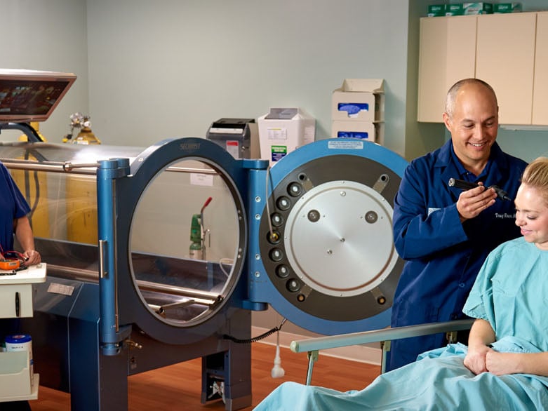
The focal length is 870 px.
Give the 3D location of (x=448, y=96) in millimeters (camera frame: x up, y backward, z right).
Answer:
(302, -2408, 484)

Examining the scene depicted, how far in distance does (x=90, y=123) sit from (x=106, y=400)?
274cm

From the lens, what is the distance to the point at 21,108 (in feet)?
14.0

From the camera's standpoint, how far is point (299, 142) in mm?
4932

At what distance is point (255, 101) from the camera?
208 inches

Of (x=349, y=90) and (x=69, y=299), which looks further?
(x=349, y=90)

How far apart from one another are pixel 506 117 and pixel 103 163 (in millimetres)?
2258

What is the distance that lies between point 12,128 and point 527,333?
9.68 feet

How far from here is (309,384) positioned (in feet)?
6.42

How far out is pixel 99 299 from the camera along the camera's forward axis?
10.7 ft

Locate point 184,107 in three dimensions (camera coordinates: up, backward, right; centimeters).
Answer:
(63, -561, -57)

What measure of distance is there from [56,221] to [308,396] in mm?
2199

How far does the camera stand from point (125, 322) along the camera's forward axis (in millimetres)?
3235

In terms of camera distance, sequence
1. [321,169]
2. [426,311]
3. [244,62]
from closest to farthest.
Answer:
[426,311] → [321,169] → [244,62]

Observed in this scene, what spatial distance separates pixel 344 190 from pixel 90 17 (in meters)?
3.22

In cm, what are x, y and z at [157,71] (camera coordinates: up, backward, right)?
(87, -570, -76)

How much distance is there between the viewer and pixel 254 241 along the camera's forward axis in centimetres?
364

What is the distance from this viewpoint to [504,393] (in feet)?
6.36

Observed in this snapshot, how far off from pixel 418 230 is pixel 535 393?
1.86 feet

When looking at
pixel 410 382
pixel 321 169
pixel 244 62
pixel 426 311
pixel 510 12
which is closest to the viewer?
pixel 410 382

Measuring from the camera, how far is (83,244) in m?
3.60

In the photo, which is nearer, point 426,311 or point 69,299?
point 426,311

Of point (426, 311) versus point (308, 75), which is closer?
point (426, 311)
